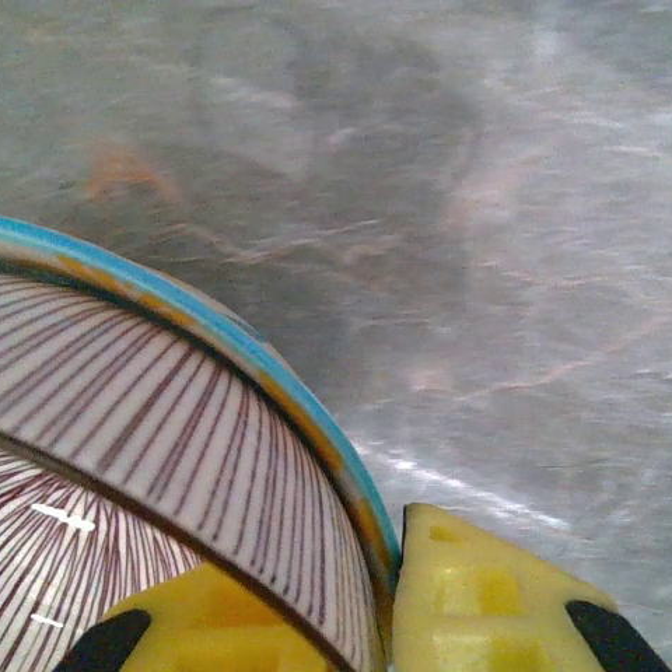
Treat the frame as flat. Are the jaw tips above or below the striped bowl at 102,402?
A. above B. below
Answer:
B
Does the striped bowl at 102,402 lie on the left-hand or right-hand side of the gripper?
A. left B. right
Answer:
A
